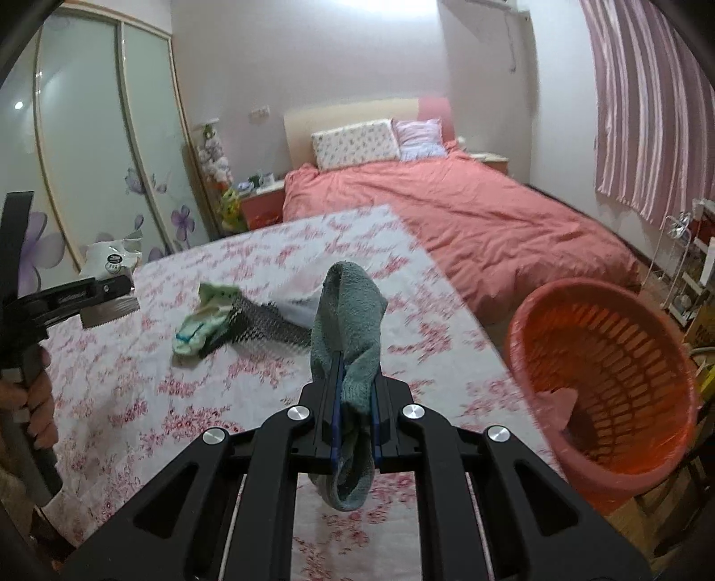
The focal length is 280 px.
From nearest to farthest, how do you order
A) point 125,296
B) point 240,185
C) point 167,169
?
point 125,296, point 167,169, point 240,185

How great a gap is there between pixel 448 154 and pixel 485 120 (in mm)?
757

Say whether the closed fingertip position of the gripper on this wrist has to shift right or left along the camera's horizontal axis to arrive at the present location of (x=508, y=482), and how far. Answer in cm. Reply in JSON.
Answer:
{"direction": "right", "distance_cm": 3.4}

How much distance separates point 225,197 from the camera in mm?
2040

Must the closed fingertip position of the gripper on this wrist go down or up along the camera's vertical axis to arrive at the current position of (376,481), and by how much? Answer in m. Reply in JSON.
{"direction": "down", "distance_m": 0.085}

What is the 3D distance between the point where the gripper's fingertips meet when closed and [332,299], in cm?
3.5

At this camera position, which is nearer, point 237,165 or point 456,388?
point 456,388

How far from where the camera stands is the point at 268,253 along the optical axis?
422 millimetres

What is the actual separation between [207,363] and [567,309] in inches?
17.21

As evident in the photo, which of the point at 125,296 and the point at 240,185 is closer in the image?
the point at 125,296

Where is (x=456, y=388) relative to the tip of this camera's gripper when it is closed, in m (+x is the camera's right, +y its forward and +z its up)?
(0.075, 0.065, -0.039)

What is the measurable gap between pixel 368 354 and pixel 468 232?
0.946 metres

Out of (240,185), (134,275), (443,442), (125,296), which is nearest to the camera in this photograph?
(443,442)

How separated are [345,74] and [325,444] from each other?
2.530 m

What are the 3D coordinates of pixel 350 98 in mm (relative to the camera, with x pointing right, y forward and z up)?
(-59, 1925, 1619)

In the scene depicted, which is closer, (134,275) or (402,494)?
(402,494)

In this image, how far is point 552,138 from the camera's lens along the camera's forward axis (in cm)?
197.0

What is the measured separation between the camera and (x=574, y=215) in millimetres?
967

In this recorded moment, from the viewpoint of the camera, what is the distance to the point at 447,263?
755 mm

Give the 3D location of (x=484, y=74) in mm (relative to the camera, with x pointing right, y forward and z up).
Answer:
(1242, 1852, 2104)

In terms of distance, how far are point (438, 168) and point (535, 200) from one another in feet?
2.603

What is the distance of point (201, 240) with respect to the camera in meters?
2.033

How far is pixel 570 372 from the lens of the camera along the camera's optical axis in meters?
0.328

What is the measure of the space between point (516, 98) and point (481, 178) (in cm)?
168.2

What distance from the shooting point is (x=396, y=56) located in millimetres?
1725

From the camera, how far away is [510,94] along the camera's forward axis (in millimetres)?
1973

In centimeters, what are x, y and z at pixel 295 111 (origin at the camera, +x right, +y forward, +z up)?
(-51.4, 191.6, 150.3)
